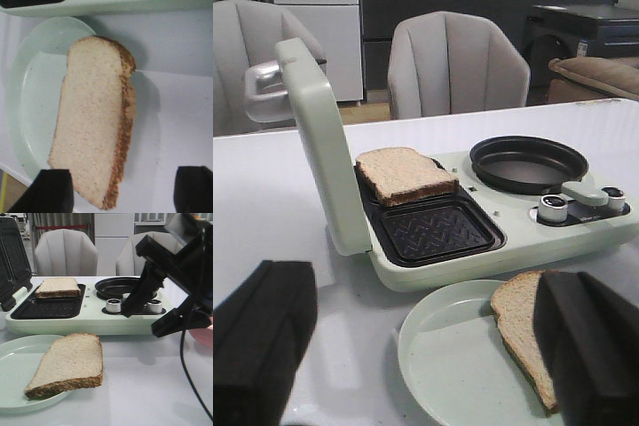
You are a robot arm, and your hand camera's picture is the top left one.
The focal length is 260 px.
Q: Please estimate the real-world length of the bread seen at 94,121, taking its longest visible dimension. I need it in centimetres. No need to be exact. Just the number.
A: 14
